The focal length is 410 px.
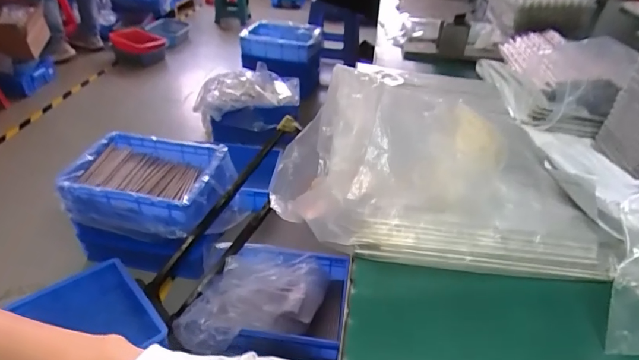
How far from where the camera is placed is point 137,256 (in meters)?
1.24

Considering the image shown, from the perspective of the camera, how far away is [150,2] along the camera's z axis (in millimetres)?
2516

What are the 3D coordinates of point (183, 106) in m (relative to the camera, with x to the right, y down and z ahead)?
(-0.738, -0.399, 2.253)

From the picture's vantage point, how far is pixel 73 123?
1.90 m

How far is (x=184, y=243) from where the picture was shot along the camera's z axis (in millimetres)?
1203

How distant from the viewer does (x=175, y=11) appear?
2617 mm

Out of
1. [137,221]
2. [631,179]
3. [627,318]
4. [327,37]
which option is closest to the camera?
[627,318]

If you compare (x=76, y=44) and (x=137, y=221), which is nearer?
(x=137, y=221)

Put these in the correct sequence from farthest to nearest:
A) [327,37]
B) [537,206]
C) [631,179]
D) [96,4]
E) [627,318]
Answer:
[327,37] → [96,4] → [631,179] → [537,206] → [627,318]

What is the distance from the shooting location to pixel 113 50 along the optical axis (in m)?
2.27

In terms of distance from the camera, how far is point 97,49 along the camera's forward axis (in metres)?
2.31

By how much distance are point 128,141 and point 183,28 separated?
1438 mm

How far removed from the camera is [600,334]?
35.6 cm

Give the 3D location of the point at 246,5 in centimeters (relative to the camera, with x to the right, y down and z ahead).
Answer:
(-47.7, -113.7, 269.2)

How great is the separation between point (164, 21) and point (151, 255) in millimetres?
1844

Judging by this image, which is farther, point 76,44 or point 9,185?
point 76,44

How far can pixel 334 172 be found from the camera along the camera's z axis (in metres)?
0.39

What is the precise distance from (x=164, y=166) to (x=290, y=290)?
1.904ft

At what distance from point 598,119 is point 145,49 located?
83.50 inches

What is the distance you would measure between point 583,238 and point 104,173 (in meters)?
1.21

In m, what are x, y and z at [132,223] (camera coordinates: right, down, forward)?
(-0.515, 0.118, 1.138)

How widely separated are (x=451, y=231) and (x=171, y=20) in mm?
2652

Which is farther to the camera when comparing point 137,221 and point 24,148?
point 24,148
